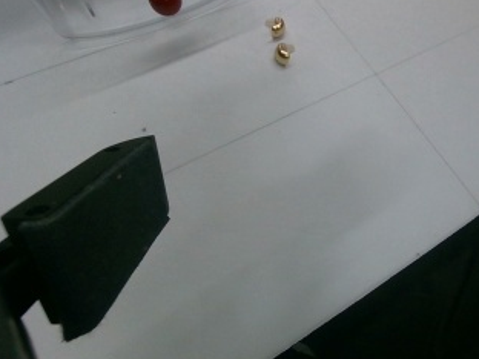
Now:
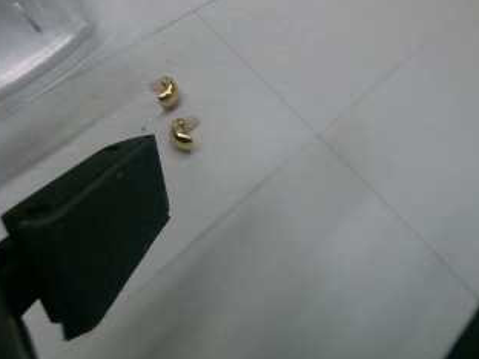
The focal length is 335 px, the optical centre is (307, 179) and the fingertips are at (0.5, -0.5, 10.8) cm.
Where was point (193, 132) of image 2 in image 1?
[290, 55]
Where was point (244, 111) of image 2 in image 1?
[327, 49]
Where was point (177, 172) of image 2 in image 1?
[274, 77]
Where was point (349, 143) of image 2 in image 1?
[398, 84]
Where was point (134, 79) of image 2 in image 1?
[256, 17]
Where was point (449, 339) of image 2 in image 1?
[446, 229]
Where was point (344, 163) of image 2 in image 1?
[392, 95]
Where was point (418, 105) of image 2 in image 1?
[458, 70]
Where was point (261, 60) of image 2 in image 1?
[344, 20]
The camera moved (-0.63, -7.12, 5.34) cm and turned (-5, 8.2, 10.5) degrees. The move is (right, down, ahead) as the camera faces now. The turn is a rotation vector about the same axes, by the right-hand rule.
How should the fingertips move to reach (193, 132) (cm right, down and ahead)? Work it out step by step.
In image 1: (290, 55)
Lens distortion: small
Without the rotation = (290, 55) rotated by (5, -8.2, -10.5) degrees = (213, 27)
Parallax in y = 27 − 132 = -105 px
Pixels from centre = 27 − 179 = -152 px
Depth = (focal length × move down − pixels from centre × move ahead) ÷ parallax = (335 × (-7.12) − (-152) × 5.34) ÷ (-105) = (-2385.2 − (-811.68)) ÷ (-105) = -1573.52 ÷ (-105) = 15.0 cm
Right of the camera = (x − centre x) × depth ÷ focal length = (193 − 307) × 15.0 ÷ 335 = -5.1 cm
Down from the camera = (y − centre y) × depth ÷ focal length = (132 − 179) × 15.0 ÷ 335 = -2.1 cm
From the fingertips = (right, down, depth) − fingertips = (-5.1, -2.1, 15.0) − (0.5, -0.5, 10.8) = (-5.6, -1.6, 4.2) cm
Between the fingers? no
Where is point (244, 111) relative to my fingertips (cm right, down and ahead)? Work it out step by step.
In image 1: (327, 49)
Lens distortion: small
Without the rotation = (327, 49) rotated by (5, -8.2, -10.5) degrees = (251, 16)
Parallax in y = 16 − 111 = -95 px
Pixels from centre = 16 − 179 = -163 px
Depth = (focal length × move down − pixels from centre × move ahead) ÷ parallax = (335 × (-7.12) − (-163) × 5.34) ÷ (-95) = (-2385.2 − (-870.42)) ÷ (-95) = -1514.78 ÷ (-95) = 15.9 cm
Right of the camera = (x − centre x) × depth ÷ focal length = (244 − 307) × 15.9 ÷ 335 = -3.0 cm
Down from the camera = (y − centre y) × depth ÷ focal length = (111 − 179) × 15.9 ÷ 335 = -3.2 cm
From the fingertips = (right, down, depth) − fingertips = (-3.0, -3.2, 15.9) − (0.5, -0.5, 10.8) = (-3.5, -2.7, 5.1) cm
Between the fingers? no
